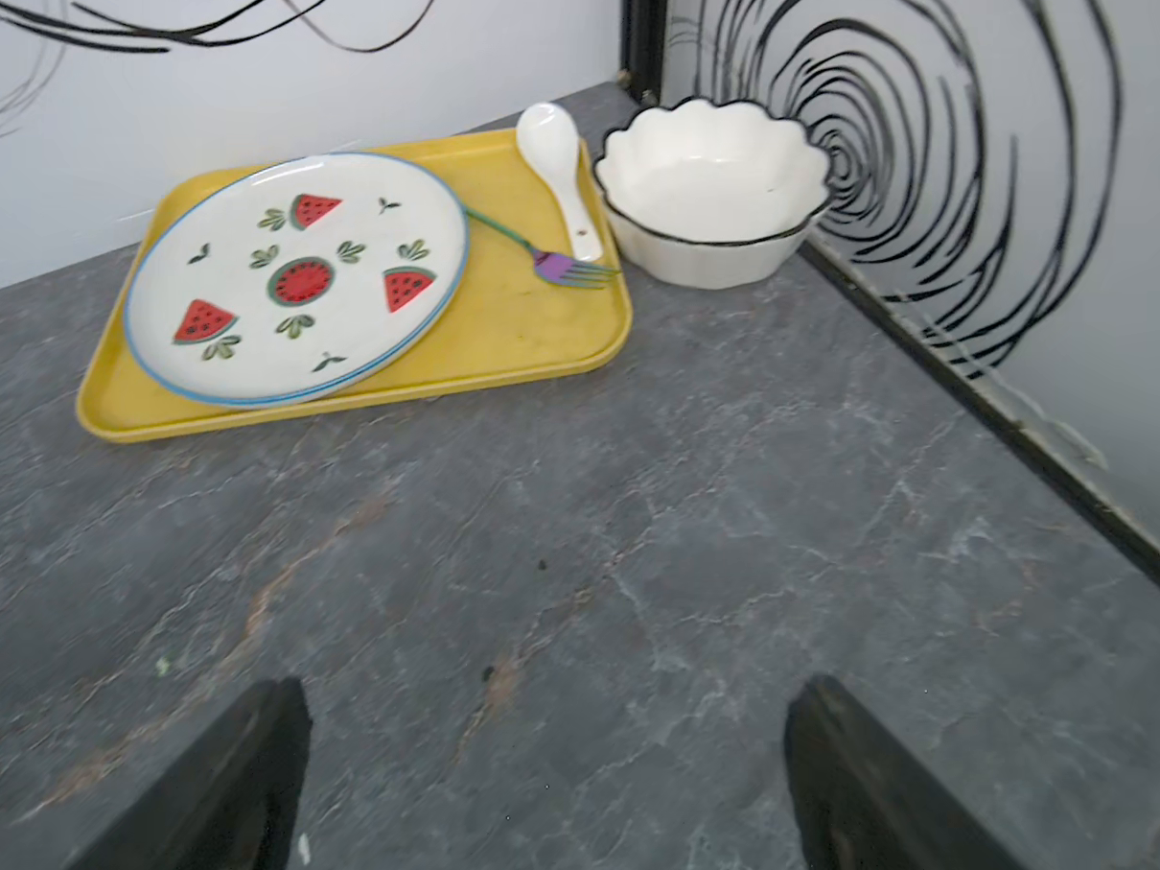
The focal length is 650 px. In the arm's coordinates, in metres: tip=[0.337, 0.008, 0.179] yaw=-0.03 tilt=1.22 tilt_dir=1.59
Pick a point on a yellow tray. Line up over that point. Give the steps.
Yellow tray: pixel (516, 330)
Spot straight below the gripper: (609, 867)
Offset right in the image ~ -0.040 m
Offset up in the image ~ 0.228 m
Image right, in the arm's axes = (cos(yaw), sin(yaw)) = (cos(-0.03), sin(-0.03)) = (1.000, -0.030)
Image up, in the arm's axes = (-sin(yaw), cos(yaw)) = (0.030, 1.000)
Move = offset right * image right + offset up * image up = -0.040 * (1.000, -0.030) + 0.228 * (0.030, 1.000) = (-0.033, 0.229) m
New position = tip + move = (0.337, 0.008) + (-0.033, 0.229) = (0.304, 0.237) m
Length of the move = sqrt((-0.033)**2 + 0.229**2) = 0.231 m
Lined up already (within 0.02 m)? 0.231 >= 0.02, so no
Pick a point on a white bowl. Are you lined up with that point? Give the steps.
White bowl: pixel (713, 178)
Spot straight below the gripper: (609, 867)
Offset right in the image ~ 0.090 m
Offset up in the image ~ 0.344 m
Image right, in the arm's axes = (cos(yaw), sin(yaw)) = (cos(-0.03), sin(-0.03)) = (1.000, -0.030)
Image up, in the arm's axes = (-sin(yaw), cos(yaw)) = (0.030, 1.000)
Move = offset right * image right + offset up * image up = 0.090 * (1.000, -0.030) + 0.344 * (0.030, 1.000) = (0.100, 0.341) m
New position = tip + move = (0.337, 0.008) + (0.100, 0.341) = (0.437, 0.349) m
Length of the move = sqrt(0.100**2 + 0.341**2) = 0.355 m
Lined up (within 0.02 m)? 0.355 >= 0.02, so no
